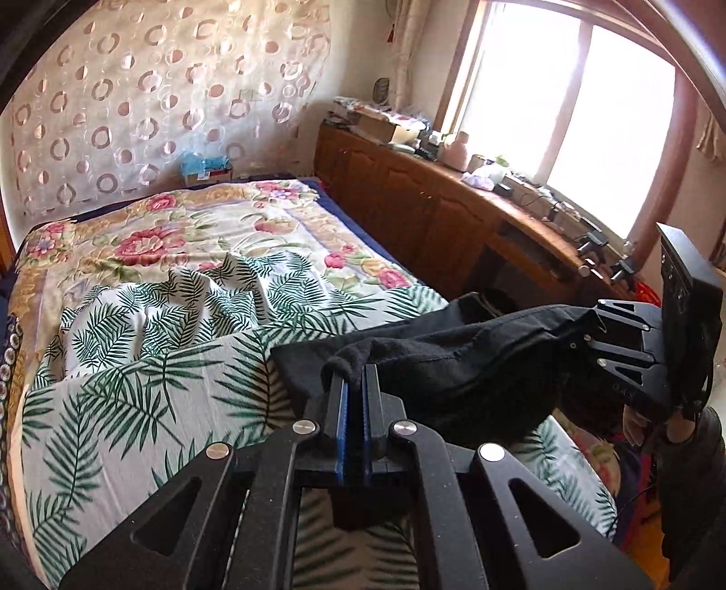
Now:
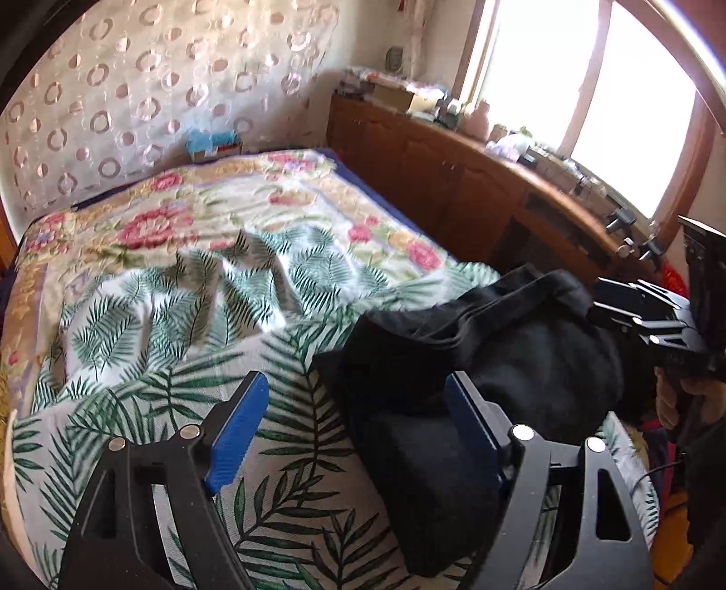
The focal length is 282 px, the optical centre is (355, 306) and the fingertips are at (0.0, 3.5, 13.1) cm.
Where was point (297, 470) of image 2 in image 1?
[251, 429]
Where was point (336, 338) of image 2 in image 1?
[290, 337]
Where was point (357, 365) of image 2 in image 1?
[302, 358]
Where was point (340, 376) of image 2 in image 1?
[289, 363]
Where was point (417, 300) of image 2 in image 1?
[360, 313]
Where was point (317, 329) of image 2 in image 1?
[277, 331]
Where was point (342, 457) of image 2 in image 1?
[287, 422]
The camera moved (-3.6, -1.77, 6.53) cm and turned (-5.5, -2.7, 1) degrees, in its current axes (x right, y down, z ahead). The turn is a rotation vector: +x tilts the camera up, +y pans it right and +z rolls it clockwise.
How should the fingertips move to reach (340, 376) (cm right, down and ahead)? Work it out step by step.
In image 1: (289, 363)
Lens distortion: small
Corrected for the turn = (289, 363) rotated by (5.5, 2.7, -1) degrees = (304, 336)
Disparity in y = 336 - 376 = -40 px
Pixels from centre = 336 - 306 = 30 px
Depth = (focal length · move down - pixels from centre · move ahead) / disparity = (282 · (-1.77) - 30 · 6.53) / (-40) = (-499.14 - 195.9) / (-40) = -695.04 / (-40) = 17.4 cm
Right of the camera ≈ -1.0 cm
Down from the camera ≈ 4.5 cm
From the fingertips = (right, down, depth) - fingertips = (-1.0, 4.5, 17.4) - (0.0, 3.5, 13.1) = (-1.0, 1.0, 4.3) cm
Is that point where the fingertips would close? no
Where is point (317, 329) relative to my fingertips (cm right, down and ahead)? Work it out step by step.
In image 1: (277, 331)
Lens distortion: too large to triangulate
Depth ≈ 20.6 cm
Right of the camera = (x - centre x) · depth / focal length = (317 - 355) · 20.6 / 282 = -2.8 cm
Down from the camera = (y - centre y) · depth / focal length = (329 - 306) · 20.6 / 282 = 1.7 cm
From the fingertips = (right, down, depth) - fingertips = (-2.8, 1.7, 20.6) - (0.0, 3.5, 13.1) = (-2.8, -1.8, 7.5) cm
Is that point where the fingertips would close? no
